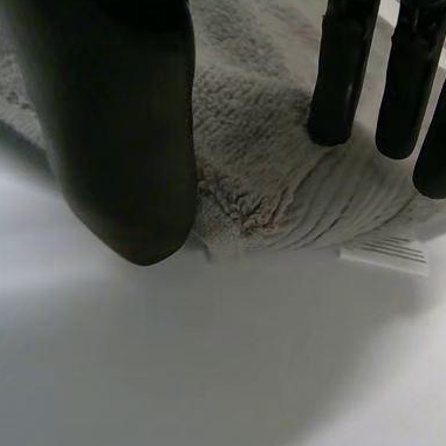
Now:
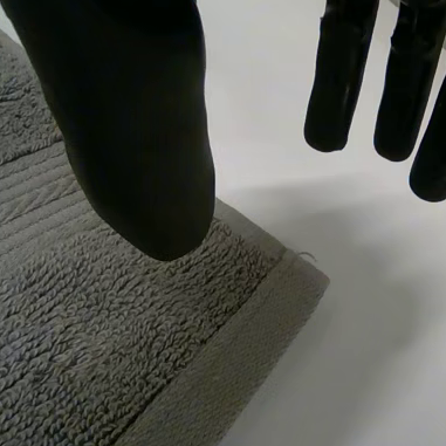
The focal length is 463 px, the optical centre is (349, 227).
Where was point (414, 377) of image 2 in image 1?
[443, 270]
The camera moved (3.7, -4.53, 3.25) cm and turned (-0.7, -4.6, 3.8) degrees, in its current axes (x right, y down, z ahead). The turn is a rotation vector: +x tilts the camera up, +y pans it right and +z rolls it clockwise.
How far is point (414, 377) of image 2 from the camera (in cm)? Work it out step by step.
Same point in image 1: (443, 270)
Lens distortion: small
With the camera's turn undone = (443, 270) rotated by (0.7, 4.6, -3.8) degrees = (485, 257)
Disparity in y = 257 - 377 = -120 px
Pixels from centre = 257 - 227 = 30 px
Depth = (focal length * move down - pixels from centre * move ahead) / disparity = (463 * (-4.53) - 30 * 3.25) / (-120) = (-2097.39 - 97.5) / (-120) = -2194.89 / (-120) = 18.3 cm
